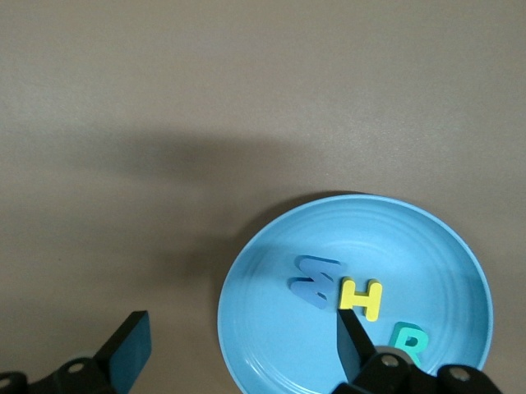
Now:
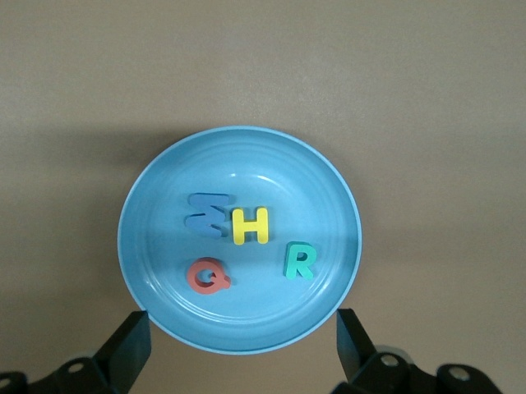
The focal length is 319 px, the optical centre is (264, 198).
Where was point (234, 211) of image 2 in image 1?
[346, 282]
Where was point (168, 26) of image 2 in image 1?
[305, 80]
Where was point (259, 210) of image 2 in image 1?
[373, 285]
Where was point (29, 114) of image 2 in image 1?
[150, 153]
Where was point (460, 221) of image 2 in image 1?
out of view
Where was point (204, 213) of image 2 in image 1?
[311, 279]
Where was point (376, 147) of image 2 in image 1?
[514, 231]
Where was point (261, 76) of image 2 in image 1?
[396, 141]
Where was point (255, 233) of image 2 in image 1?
[364, 308]
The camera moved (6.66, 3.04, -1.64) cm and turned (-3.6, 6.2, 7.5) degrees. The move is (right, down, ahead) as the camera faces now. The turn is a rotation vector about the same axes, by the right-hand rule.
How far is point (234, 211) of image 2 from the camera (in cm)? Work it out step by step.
Same point in image 1: (346, 282)
Lens distortion: small
With the camera's turn undone = (346, 282) rotated by (3.6, -6.2, -7.5) degrees = (318, 251)
Disparity in x = 318 - 234 = 84 px
Pixels from centre = 318 - 264 = 54 px
Depth = (focal length · move right - pixels from centre · move ahead) / disparity = (319 · 6.66 - 54 · (-1.64)) / 84 = (2124.54 - (-88.56)) / 84 = 2213.1 / 84 = 26.3 cm
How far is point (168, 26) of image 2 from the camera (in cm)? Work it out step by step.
Same point in image 1: (305, 80)
Lens distortion: small
With the camera's turn undone = (305, 80) rotated by (3.6, -6.2, -7.5) degrees = (254, 55)
Disparity in x = 254 - 168 = 86 px
Pixels from centre = 254 - 264 = -10 px
Depth = (focal length · move right - pixels from centre · move ahead) / disparity = (319 · 6.66 - (-10) · (-1.64)) / 86 = (2124.54 - 16.4) / 86 = 2108.14 / 86 = 24.5 cm
